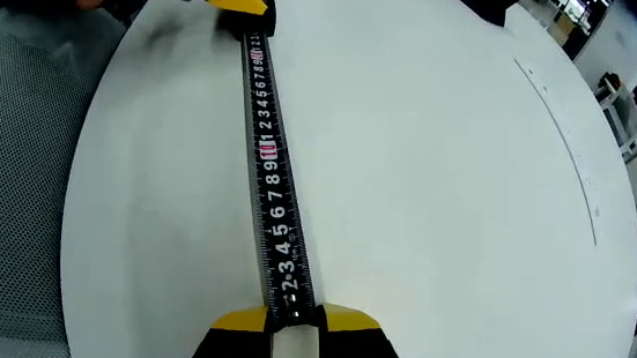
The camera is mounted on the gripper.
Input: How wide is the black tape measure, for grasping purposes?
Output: Approximately 2 centimetres
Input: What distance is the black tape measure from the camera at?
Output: Approximately 13 centimetres
